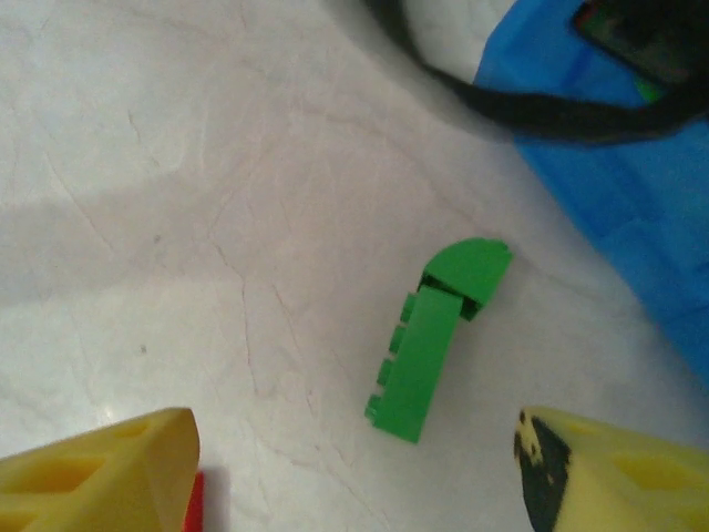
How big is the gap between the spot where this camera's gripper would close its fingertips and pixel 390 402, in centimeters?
9.6

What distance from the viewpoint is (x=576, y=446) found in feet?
0.233

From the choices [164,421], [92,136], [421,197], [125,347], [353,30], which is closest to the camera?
[164,421]

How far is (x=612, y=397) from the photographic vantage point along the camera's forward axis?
0.660ft

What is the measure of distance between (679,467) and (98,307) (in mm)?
241

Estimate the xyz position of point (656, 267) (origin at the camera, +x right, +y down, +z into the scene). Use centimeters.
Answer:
(12.8, 0.0, 18.0)

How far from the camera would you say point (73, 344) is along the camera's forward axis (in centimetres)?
21.8

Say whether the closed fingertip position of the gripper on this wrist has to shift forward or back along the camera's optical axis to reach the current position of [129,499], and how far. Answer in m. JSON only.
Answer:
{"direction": "back", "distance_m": 0.025}

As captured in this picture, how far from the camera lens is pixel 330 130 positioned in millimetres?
263

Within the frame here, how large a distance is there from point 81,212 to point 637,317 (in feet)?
0.995

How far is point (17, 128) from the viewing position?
270mm

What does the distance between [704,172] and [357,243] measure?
0.652ft

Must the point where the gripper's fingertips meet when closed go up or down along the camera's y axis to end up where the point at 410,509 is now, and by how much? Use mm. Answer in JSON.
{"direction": "down", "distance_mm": 69}

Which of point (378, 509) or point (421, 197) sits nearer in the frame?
point (378, 509)

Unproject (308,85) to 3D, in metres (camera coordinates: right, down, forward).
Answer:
(-0.026, -0.115, 0.276)

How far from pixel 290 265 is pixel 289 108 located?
0.106 metres

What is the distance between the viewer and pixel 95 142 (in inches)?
10.39

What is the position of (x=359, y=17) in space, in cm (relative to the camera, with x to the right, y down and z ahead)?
(0.7, -17.2, 29.7)

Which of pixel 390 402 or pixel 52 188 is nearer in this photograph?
pixel 390 402

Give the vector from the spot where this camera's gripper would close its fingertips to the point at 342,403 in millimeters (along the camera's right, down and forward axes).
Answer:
(-5, 29, 111)

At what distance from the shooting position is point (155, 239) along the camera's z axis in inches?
9.38

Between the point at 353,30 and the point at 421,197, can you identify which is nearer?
the point at 421,197

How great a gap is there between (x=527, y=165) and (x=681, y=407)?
14.2cm

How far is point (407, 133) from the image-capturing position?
26.0 centimetres

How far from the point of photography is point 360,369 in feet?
0.688

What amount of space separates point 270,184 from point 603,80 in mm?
214

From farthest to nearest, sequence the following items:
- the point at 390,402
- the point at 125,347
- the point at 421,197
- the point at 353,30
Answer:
the point at 353,30
the point at 421,197
the point at 125,347
the point at 390,402
